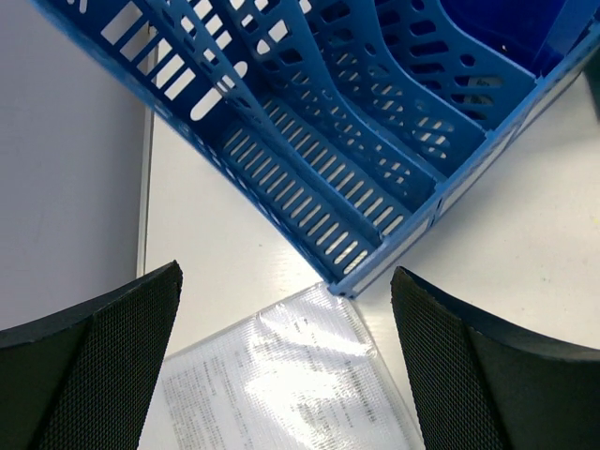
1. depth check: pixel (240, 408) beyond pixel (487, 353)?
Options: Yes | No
Yes
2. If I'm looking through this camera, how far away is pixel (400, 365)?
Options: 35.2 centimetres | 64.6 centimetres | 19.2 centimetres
35.2 centimetres
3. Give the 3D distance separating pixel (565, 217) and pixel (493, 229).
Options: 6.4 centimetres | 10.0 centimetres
6.4 centimetres
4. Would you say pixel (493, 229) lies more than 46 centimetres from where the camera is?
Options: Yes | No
No
